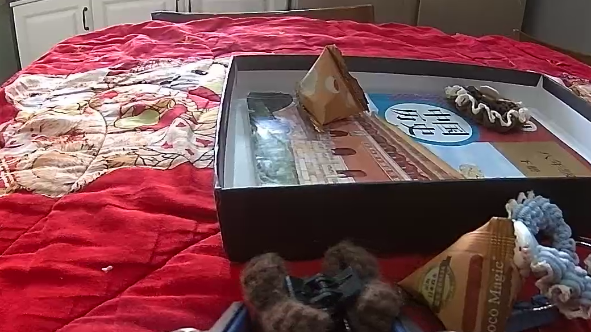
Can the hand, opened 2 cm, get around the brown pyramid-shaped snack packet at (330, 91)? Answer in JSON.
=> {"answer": false}
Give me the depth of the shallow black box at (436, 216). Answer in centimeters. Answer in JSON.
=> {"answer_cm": 19.4}
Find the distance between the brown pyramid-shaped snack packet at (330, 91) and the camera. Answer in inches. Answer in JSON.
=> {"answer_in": 11.4}
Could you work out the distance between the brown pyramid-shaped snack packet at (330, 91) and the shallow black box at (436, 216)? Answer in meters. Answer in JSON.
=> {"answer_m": 0.138}
